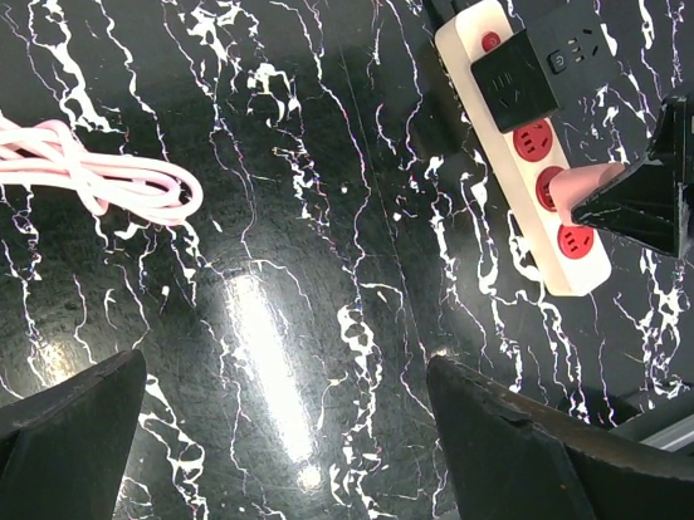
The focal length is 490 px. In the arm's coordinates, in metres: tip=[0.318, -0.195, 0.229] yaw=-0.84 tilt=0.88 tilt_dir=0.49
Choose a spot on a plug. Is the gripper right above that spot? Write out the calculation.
Plug: at (558, 60)
Where the gripper would land: (208, 323)
Error right in the image ≈ 0.214 m
Error up in the image ≈ 0.176 m
Image right, in the arm's axes = (cos(yaw), sin(yaw)) = (cos(-0.84), sin(-0.84)) = (0.667, -0.745)
Image up, in the arm's axes = (-sin(yaw), cos(yaw)) = (0.745, 0.667)
Move = error right * image right + error up * image up = 0.214 * (0.667, -0.745) + 0.176 * (0.745, 0.667) = (0.274, -0.042) m
Goal = tip + move = (0.318, -0.195) + (0.274, -0.042) = (0.592, -0.237) m
Distance to move = sqrt(0.274^2 + (-0.042)^2) = 0.277 m
Lined up (within 0.02 m)? 0.277 >= 0.02, so no
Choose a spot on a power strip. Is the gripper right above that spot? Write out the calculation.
Power strip: at (527, 156)
Where the gripper would land: (208, 323)
Error right in the image ≈ 0.245 m
Error up in the image ≈ 0.132 m
Image right, in the arm's axes = (cos(yaw), sin(yaw)) = (cos(-0.84), sin(-0.84)) = (0.667, -0.745)
Image up, in the arm's axes = (-sin(yaw), cos(yaw)) = (0.745, 0.667)
Move = error right * image right + error up * image up = 0.245 * (0.667, -0.745) + 0.132 * (0.745, 0.667) = (0.262, -0.094) m
Goal = tip + move = (0.318, -0.195) + (0.262, -0.094) = (0.580, -0.289) m
Distance to move = sqrt(0.262^2 + (-0.094)^2) = 0.278 m
Lined up (within 0.02 m)? 0.278 >= 0.02, so no
